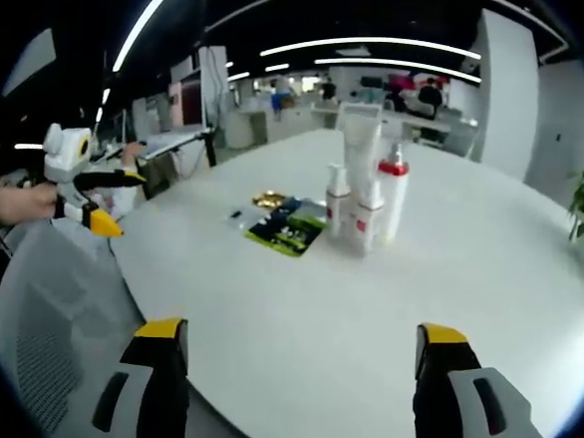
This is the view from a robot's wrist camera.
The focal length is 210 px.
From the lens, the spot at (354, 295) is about 23.5 centimeters away.
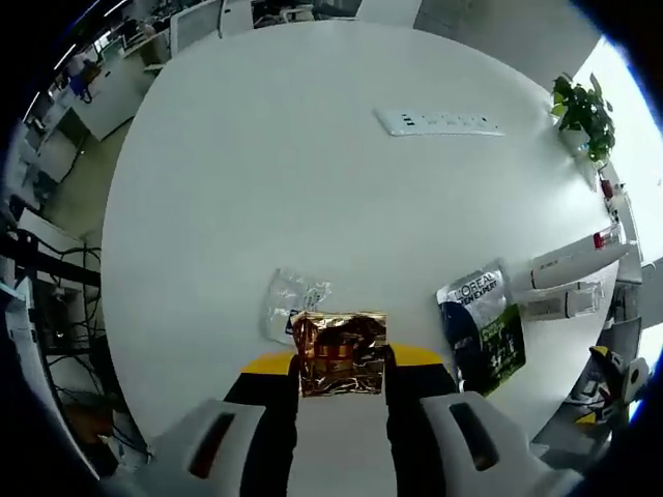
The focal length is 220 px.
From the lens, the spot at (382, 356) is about 10.8 centimeters away.
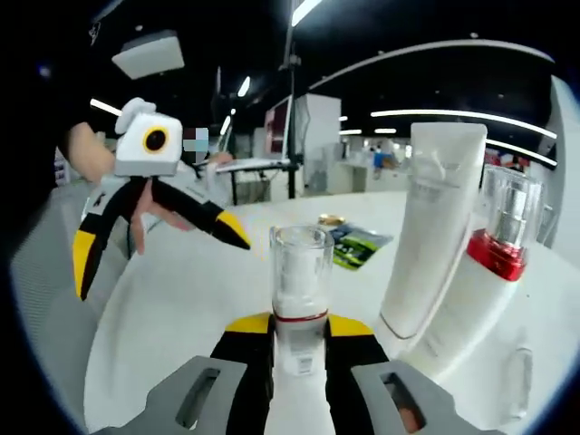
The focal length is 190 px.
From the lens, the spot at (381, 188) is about 261.9 centimeters away.
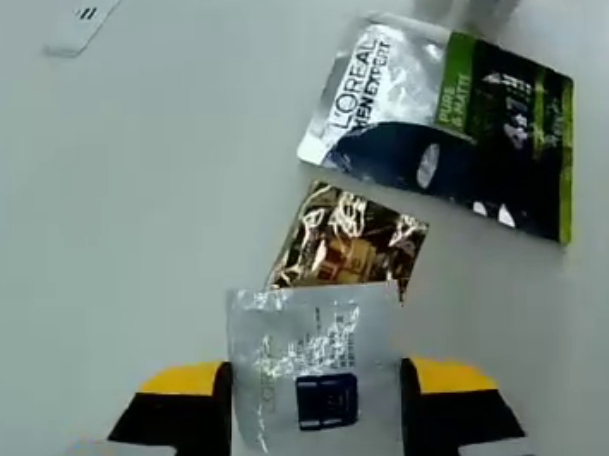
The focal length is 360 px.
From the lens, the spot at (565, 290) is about 16.0 centimeters away.
